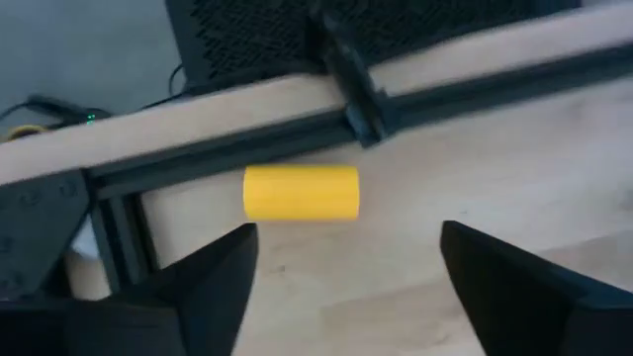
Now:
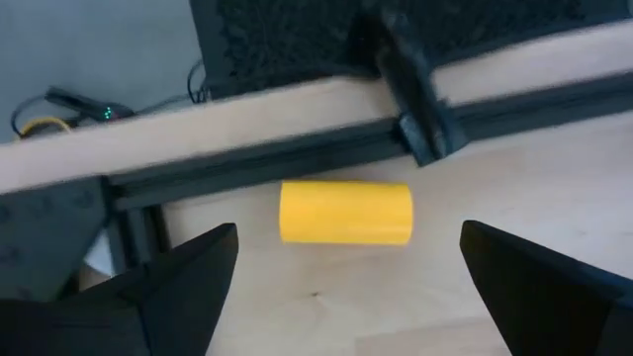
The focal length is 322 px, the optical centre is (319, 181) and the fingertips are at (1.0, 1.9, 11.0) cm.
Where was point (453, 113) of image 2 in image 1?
[391, 102]
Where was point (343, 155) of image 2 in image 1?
[299, 142]
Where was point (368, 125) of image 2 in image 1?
[319, 115]
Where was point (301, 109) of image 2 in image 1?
[263, 103]
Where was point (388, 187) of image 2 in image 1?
[338, 169]
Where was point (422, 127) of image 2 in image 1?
[364, 115]
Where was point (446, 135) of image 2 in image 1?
[384, 122]
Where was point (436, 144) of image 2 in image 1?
[377, 130]
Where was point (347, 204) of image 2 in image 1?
[301, 184]
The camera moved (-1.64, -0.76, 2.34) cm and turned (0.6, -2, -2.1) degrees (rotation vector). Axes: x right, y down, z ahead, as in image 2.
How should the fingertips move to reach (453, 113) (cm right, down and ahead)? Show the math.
In image 1: (391, 102)
Lens distortion: small
With the camera's turn undone = (391, 102) rotated by (-0.6, 2, 2.1) degrees = (406, 108)
Disparity in x = 406 - 453 = -47 px
Pixels from centre = 406 - 319 = 87 px
Depth = (focal length * move right - pixels from centre * move ahead) / disparity = (322 * (-1.64) - 87 * 2.34) / (-47) = (-528.08 - 203.58) / (-47) = -731.66 / (-47) = 15.6 cm
Right of the camera = (x - centre x) * depth / focal length = (453 - 319) * 15.6 / 322 = 6.5 cm
Down from the camera = (y - centre y) * depth / focal length = (113 - 181) * 15.6 / 322 = -3.3 cm
Offset = (right, down, depth) - fingertips = (6.5, -3.3, 15.6) - (1.0, 1.9, 11.0) = (5.5, -5.2, 4.6) cm
Would the fingertips close on that exact spot? no
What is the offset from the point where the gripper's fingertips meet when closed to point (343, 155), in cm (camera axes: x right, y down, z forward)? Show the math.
In image 1: (299, 142)
Lens distortion: small
With the camera's turn undone = (299, 142) rotated by (-0.6, 2, 2.1) degrees = (312, 145)
Disparity in x = 312 - 343 = -31 px
Pixels from centre = 312 - 319 = -7 px
Depth = (focal length * move right - pixels from centre * move ahead) / disparity = (322 * (-1.64) - (-7) * 2.34) / (-31) = (-528.08 - (-16.38)) / (-31) = -511.7 / (-31) = 16.5 cm
Right of the camera = (x - centre x) * depth / focal length = (343 - 319) * 16.5 / 322 = 1.2 cm
Down from the camera = (y - centre y) * depth / focal length = (155 - 181) * 16.5 / 322 = -1.3 cm
Offset = (right, down, depth) - fingertips = (1.2, -1.3, 16.5) - (1.0, 1.9, 11.0) = (0.2, -3.2, 5.5) cm
Would the fingertips close on that exact spot? no
